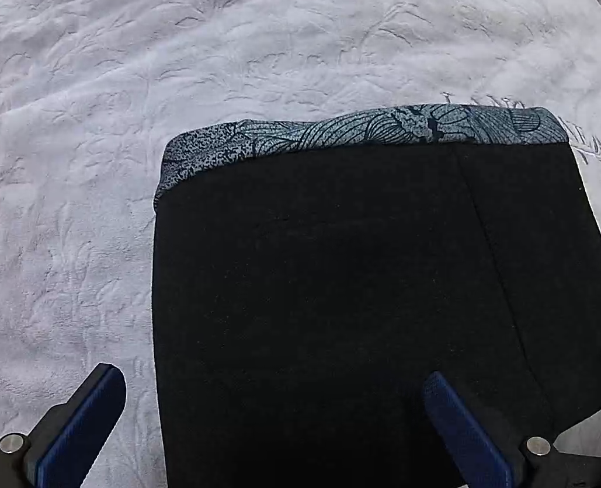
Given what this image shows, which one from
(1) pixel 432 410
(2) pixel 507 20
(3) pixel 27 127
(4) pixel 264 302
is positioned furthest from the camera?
(2) pixel 507 20

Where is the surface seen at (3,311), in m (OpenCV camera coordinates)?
(-0.187, 0.041, 0.168)

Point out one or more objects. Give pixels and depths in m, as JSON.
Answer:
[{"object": "grey patterned waistband", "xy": [358, 136], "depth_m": 0.176}, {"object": "black pants", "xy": [358, 274], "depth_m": 0.154}]

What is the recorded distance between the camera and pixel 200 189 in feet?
0.540

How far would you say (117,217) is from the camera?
197 mm

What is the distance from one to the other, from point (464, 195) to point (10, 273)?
10.74 inches

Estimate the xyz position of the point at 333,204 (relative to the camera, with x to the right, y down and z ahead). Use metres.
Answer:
(0.015, -0.018, 0.163)

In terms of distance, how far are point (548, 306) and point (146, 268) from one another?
21.9 cm

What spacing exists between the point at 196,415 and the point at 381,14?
332 millimetres

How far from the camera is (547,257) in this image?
0.532 feet

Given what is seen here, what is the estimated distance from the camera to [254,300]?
147mm

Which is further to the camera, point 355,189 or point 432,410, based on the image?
point 355,189

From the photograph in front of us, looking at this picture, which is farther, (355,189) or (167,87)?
(167,87)

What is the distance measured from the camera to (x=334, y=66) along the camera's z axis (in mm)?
250

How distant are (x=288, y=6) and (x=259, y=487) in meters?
0.333

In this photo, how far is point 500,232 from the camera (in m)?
0.166

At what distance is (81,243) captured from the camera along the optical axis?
189 mm

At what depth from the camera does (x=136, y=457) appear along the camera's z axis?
0.157 m
